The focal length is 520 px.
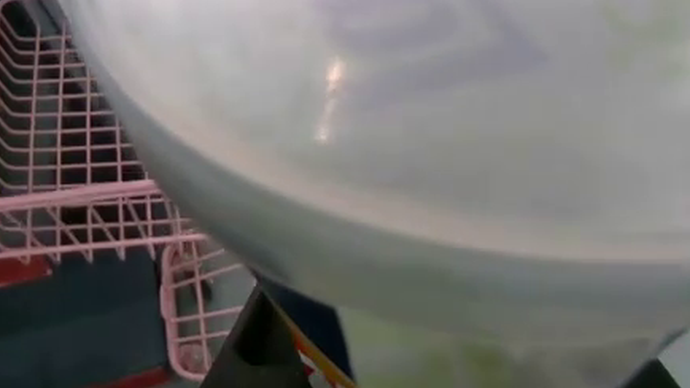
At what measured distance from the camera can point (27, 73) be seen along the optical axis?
0.538 metres

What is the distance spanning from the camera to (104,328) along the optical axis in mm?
917

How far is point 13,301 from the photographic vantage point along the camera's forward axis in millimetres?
944

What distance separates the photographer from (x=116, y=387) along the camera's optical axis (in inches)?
35.39

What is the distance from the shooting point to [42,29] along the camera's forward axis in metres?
0.566

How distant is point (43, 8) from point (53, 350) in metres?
0.601

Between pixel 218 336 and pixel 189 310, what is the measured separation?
71mm

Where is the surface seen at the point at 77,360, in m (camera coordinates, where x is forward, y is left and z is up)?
(0.896, 0.459, -0.286)

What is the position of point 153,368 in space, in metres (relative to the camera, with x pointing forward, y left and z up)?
(0.892, 0.330, -0.301)

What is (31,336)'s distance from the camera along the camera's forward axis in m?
0.911

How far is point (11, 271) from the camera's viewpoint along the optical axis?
1.914 ft

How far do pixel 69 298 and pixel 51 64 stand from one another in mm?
516

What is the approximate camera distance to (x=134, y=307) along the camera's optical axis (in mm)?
931

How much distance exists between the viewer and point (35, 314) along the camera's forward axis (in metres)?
0.926

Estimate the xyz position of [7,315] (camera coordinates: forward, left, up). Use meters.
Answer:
(0.924, 0.589, -0.214)
